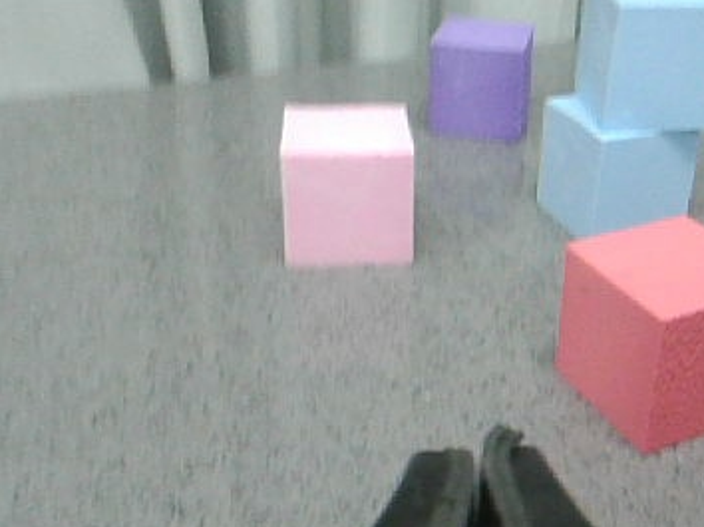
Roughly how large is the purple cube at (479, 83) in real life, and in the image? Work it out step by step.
Real span ≈ 7.8 cm
Edges: (477, 139), (482, 19)
Span in the image = √((482 - 477)² + (139 - 19)²) = 120 px
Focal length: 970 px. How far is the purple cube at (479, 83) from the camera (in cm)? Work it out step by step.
Distance from the camera = focal length × real span / span in the image = 970 × 7.8 / 120 = 63.0 cm
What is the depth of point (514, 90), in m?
0.607
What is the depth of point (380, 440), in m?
0.366
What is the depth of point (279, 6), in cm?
72.2
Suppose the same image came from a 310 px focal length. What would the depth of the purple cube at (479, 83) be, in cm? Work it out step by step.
Distance from the camera = focal length × real span / span in the image = 310 × 7.8 / 120 = 20.1 cm
